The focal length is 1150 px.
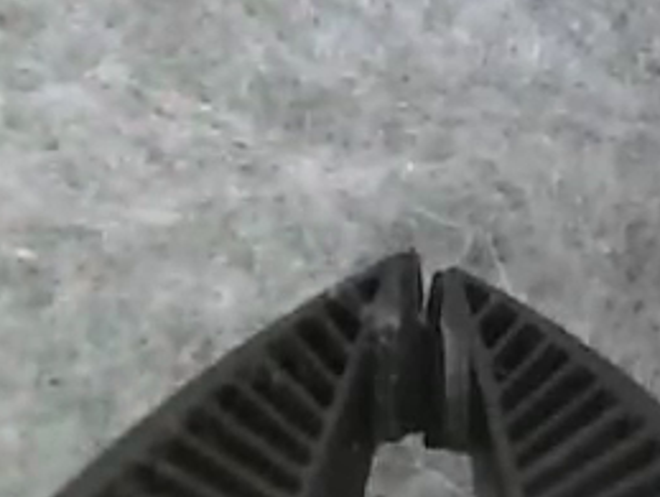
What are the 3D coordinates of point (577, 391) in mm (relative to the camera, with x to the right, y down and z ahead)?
(23, 13, 108)

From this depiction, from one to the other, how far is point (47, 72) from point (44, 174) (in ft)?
0.04

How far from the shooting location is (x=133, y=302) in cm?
13.9

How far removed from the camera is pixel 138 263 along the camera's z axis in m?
0.14

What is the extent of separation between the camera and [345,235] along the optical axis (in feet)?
0.47

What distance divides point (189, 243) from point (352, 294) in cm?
2.6

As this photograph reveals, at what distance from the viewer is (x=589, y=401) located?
0.341 feet

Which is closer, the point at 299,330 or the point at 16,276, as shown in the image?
the point at 299,330

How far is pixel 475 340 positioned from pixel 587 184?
40 millimetres

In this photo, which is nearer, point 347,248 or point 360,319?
point 360,319

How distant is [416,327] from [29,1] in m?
0.06

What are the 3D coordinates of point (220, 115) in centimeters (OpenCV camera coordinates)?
(-1.3, -1.6, 14.1)

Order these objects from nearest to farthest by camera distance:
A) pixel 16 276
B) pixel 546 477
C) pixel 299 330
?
pixel 546 477 → pixel 299 330 → pixel 16 276

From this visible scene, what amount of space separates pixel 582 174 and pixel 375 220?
0.092ft

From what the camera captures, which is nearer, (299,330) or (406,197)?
(299,330)

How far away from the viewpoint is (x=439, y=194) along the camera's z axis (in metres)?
0.14

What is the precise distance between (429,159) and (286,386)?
0.04 m

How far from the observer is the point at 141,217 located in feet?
0.46

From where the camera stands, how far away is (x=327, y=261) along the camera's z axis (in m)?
0.14

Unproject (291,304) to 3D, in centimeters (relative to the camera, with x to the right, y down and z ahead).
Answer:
(-0.4, 0.7, 14.2)

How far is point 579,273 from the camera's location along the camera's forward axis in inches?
5.78

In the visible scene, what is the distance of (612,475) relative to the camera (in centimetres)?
9.4

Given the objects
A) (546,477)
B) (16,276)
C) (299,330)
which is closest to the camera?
(546,477)
